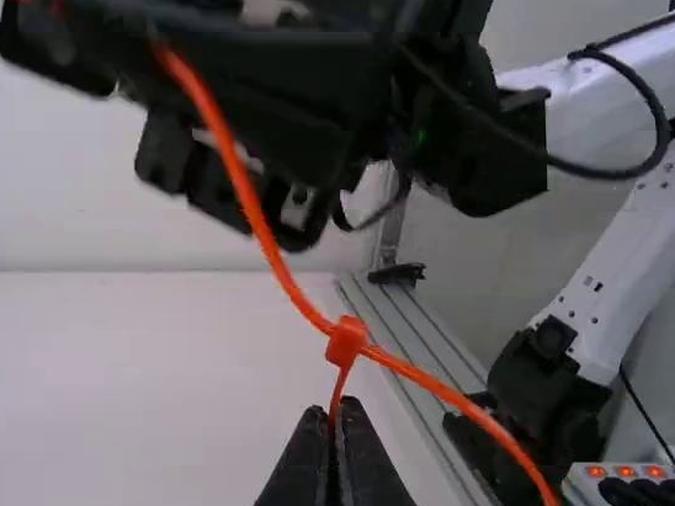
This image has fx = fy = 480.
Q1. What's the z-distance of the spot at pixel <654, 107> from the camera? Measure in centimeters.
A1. 28.7

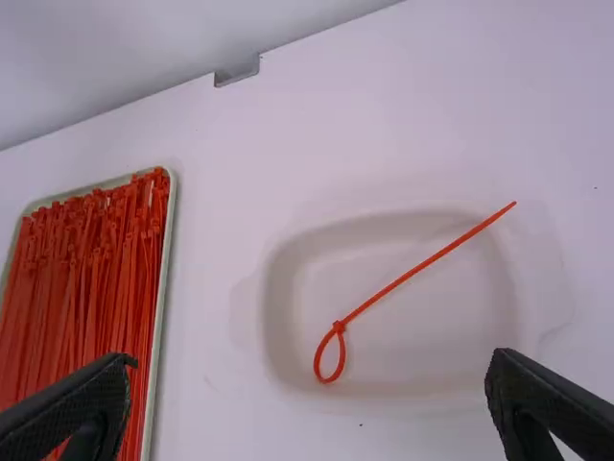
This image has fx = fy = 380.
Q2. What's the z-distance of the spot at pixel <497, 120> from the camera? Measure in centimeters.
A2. 32.4

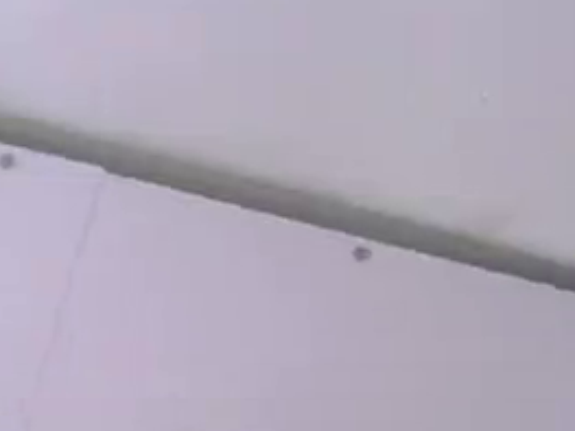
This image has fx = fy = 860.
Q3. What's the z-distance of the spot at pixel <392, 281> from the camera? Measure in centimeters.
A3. 96.4

